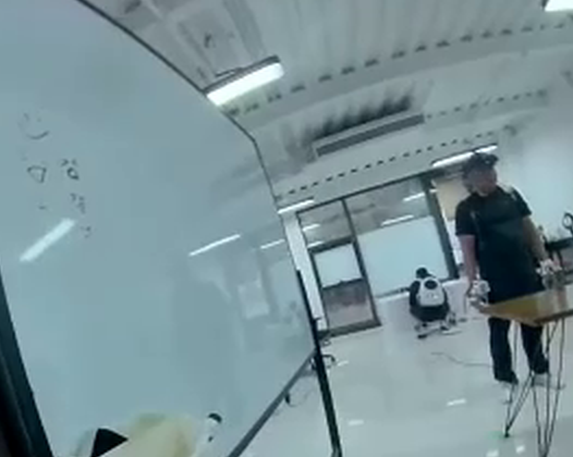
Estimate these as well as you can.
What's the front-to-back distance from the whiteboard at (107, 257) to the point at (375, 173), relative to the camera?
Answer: About 4.31 m.
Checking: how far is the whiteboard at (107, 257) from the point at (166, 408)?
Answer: About 0.19 m.
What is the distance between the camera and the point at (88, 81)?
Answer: About 0.43 m.
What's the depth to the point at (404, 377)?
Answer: About 2.65 m.
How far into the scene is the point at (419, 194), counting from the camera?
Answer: About 4.54 m.
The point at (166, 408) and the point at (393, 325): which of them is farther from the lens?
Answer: The point at (393, 325).
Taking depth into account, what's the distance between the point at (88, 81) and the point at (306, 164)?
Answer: About 3.59 m.
